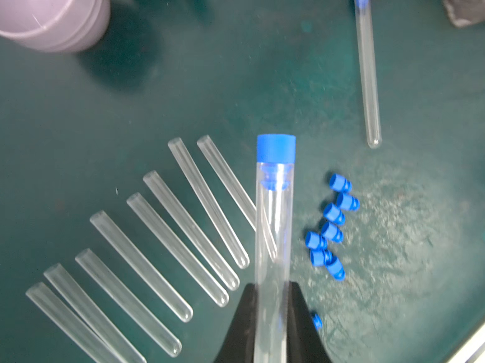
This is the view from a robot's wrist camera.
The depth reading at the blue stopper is 3.2 in.
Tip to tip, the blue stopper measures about 0.6 in.
